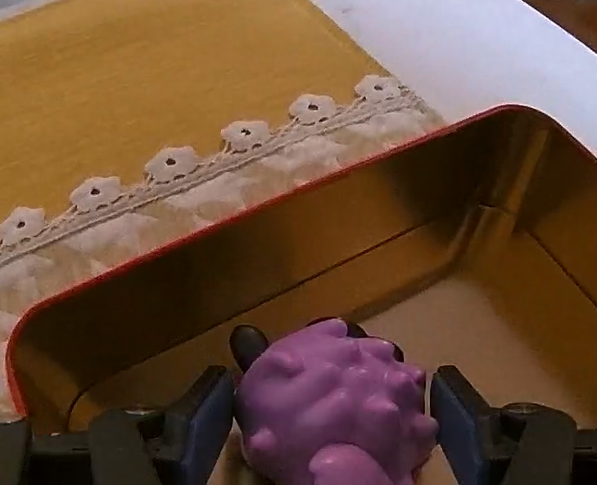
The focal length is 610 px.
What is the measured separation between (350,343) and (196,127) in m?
0.159

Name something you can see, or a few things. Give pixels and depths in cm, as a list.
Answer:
- knobbly purple toy [334, 424]: 13.3 cm
- mustard runner [52, 80]: 29.3 cm

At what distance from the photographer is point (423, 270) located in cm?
22.5

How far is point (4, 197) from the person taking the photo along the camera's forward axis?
9.73 inches

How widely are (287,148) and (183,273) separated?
0.113 metres

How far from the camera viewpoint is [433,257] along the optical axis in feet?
0.744

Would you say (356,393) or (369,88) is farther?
(369,88)

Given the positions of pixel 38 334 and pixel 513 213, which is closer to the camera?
pixel 38 334

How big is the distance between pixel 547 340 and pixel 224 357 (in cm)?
11.6

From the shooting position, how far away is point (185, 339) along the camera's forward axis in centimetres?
19.5

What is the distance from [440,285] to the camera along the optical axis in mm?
224

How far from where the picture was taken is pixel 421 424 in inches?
5.46

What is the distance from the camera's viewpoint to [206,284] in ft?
0.584

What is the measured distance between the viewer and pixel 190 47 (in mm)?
309

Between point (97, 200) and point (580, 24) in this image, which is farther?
point (580, 24)

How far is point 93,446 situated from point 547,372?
0.165 m

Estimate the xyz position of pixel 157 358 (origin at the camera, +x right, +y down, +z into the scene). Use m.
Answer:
(-0.046, 0.038, 0.193)

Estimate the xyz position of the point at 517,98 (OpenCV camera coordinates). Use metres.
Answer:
(0.112, -0.074, 0.296)
